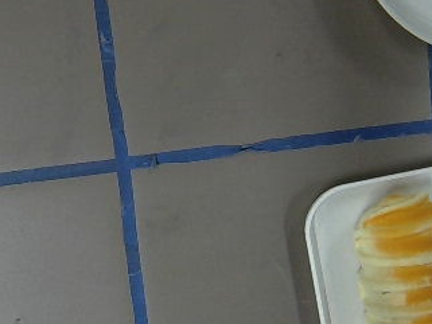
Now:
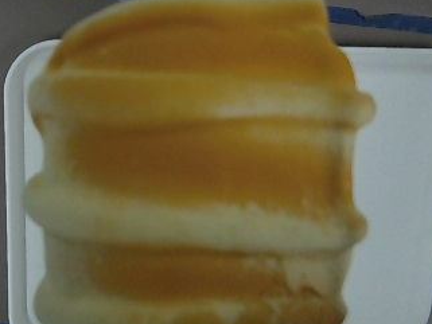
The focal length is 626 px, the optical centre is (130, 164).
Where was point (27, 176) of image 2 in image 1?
[331, 302]
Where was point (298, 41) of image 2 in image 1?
out of view
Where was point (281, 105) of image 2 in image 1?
out of view
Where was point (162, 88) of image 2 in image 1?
out of view
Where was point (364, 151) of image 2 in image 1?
out of view
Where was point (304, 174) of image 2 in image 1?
out of view
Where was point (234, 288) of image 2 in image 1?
out of view
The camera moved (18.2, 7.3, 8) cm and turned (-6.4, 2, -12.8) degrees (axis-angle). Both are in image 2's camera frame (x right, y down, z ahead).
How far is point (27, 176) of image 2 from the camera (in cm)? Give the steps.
In image 1: (331, 302)
Lens distortion: small
Corrected for the turn = (331, 302) rotated by (6.4, -2, 12.8) degrees = (277, 267)
Parallax in x = 277 - 27 = 250 px
Pixels from centre = 277 - 130 = 147 px
Depth = (focal length * move right - pixels from centre * move ahead) / parallax = (626 * 18.2 - 147 * 8) / 250 = (11393.2 - 1176) / 250 = 10217.2 / 250 = 40.9 cm
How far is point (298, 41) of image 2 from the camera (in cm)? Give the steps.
In image 1: out of view, so can't triangulate
Depth by eye ≈ 11.1 cm
